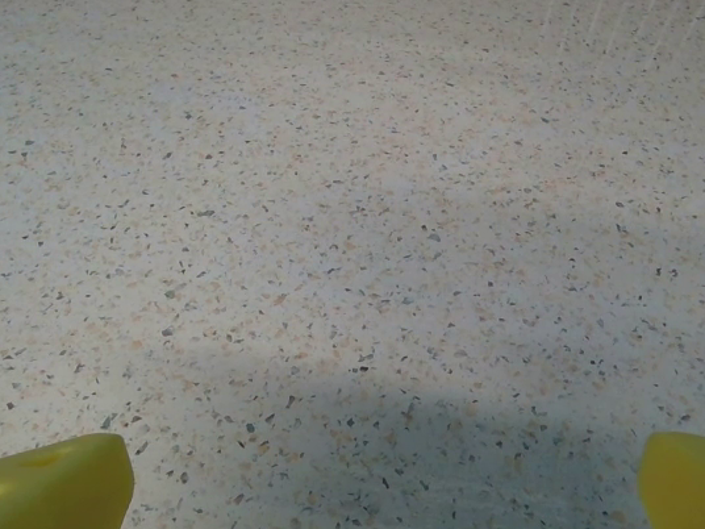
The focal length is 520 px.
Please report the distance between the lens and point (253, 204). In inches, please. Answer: approximately 9 inches
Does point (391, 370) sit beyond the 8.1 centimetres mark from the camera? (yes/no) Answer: yes
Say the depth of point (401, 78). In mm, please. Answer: approximately 297 millimetres
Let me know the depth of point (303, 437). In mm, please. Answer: approximately 170 millimetres
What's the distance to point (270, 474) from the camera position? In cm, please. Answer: approximately 16 centimetres
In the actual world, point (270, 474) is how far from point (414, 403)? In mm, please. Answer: approximately 53 millimetres
